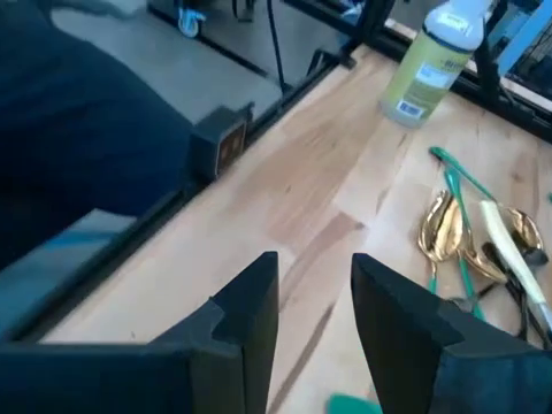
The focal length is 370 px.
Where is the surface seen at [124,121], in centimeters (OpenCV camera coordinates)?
(-20.1, -11.4, 49.9)

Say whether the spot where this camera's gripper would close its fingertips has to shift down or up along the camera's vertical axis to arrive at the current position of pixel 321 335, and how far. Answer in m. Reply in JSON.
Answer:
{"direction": "down", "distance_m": 0.073}

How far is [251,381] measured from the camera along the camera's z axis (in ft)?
0.200

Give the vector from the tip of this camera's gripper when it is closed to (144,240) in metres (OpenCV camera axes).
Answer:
(-0.109, 0.007, 0.167)

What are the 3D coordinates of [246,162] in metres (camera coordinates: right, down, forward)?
(-0.028, -0.043, 0.360)

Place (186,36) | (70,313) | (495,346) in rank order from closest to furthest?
(495,346) → (70,313) → (186,36)

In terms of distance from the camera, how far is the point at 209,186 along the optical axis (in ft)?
1.072

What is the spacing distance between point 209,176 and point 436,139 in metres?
0.324

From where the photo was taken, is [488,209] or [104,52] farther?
[104,52]

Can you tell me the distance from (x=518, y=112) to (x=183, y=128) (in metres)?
0.514

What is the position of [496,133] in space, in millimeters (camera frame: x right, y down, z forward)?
(329, -109, 549)

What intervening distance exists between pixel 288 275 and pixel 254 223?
0.053m

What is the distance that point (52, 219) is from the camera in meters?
0.524

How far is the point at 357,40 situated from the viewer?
62.4 cm

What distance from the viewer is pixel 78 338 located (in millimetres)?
224

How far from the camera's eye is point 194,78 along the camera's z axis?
1.743m

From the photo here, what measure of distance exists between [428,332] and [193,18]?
208.9cm

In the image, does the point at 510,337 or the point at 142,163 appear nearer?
the point at 510,337

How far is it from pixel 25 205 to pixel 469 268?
0.534m

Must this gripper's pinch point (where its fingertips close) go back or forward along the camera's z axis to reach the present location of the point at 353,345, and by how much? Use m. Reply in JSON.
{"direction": "forward", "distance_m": 0.158}

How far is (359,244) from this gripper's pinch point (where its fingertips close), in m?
0.231

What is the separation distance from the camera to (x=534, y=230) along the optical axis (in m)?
0.402

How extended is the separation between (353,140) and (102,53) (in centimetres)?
41.0

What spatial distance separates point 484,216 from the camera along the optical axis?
0.377 metres

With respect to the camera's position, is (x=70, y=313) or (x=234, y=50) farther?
(x=234, y=50)

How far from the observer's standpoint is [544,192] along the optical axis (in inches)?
18.84

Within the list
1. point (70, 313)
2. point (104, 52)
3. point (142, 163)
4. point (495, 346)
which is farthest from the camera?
point (104, 52)
